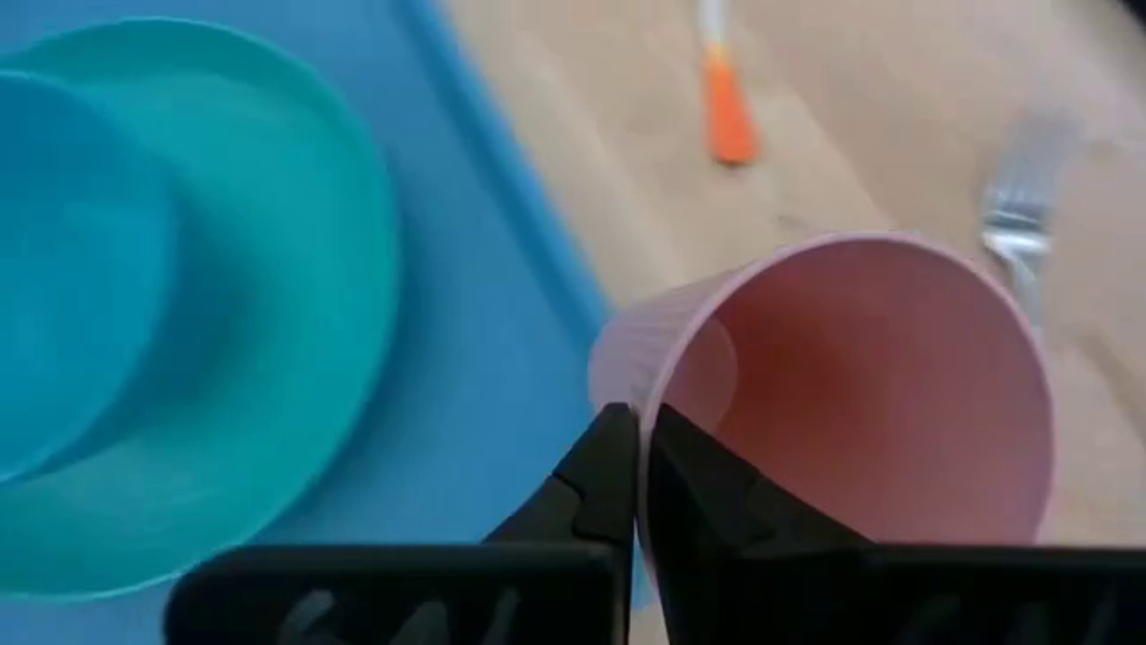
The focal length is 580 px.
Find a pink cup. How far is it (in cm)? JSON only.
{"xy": [846, 355], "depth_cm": 14.1}
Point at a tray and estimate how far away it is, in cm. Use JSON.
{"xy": [475, 418], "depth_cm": 25.6}
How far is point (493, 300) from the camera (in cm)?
26.6
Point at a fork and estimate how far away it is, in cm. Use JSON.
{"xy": [1021, 190], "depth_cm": 26.5}
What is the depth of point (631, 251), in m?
0.271
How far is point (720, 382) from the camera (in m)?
0.185
